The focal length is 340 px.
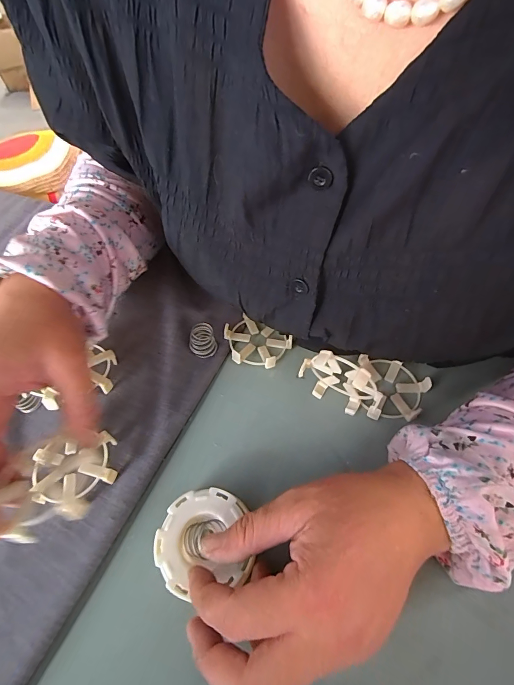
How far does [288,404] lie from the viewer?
29.8cm

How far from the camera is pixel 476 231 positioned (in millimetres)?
171

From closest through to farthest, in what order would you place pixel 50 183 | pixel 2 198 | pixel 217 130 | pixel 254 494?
pixel 217 130 < pixel 254 494 < pixel 2 198 < pixel 50 183

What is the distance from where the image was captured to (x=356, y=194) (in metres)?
0.183

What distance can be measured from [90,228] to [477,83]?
0.270 m

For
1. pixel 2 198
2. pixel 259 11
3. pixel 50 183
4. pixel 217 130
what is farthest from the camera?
pixel 50 183

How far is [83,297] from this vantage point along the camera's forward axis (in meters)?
0.244

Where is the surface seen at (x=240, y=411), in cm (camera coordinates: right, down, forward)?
(-1.4, 6.0, 29.7)

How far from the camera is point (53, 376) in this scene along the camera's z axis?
0.694ft

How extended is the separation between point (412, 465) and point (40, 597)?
0.255 m

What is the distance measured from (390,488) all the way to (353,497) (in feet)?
0.075

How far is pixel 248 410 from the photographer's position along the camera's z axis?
29.8 cm

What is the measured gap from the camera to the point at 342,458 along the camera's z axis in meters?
0.269

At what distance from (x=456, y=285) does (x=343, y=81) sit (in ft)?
0.397

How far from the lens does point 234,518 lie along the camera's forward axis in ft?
0.758

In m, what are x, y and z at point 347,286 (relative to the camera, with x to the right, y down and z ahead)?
(0.056, -0.035, 0.213)

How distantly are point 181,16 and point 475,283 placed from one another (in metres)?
0.204

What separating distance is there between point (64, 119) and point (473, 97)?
0.258 metres

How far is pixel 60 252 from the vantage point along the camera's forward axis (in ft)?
0.818

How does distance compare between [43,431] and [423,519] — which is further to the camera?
[43,431]

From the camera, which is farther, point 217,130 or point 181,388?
point 181,388

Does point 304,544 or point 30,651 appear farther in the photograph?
point 30,651

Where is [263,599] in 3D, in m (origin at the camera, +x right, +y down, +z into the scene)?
(0.003, 0.127, 0.169)
